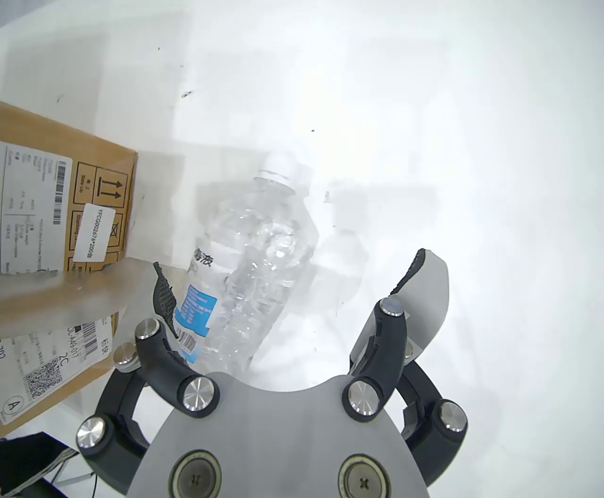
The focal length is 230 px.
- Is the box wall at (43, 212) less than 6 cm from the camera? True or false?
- false
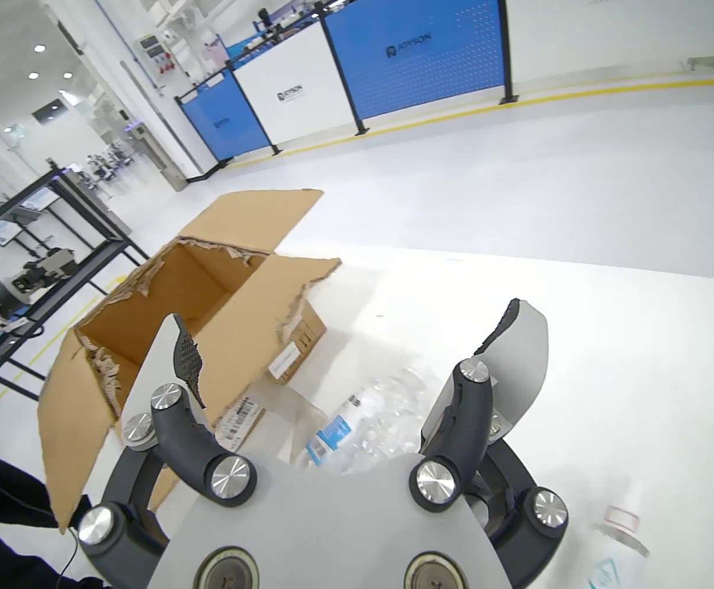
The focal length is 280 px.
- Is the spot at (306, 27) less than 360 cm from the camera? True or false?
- true
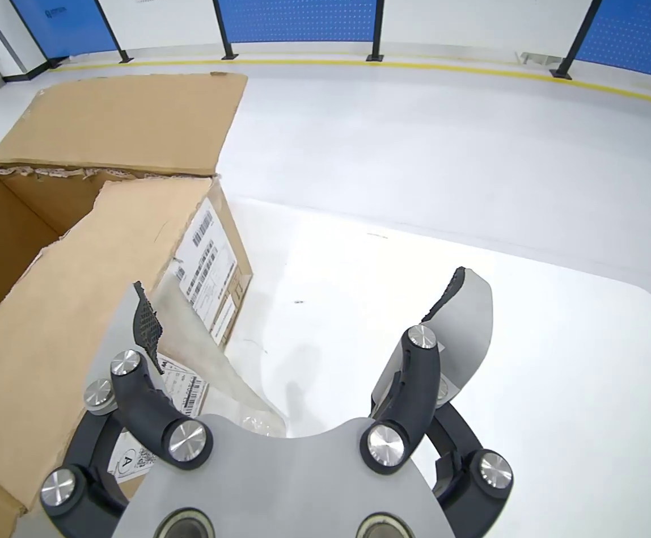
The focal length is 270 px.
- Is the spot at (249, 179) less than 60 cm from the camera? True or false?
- false
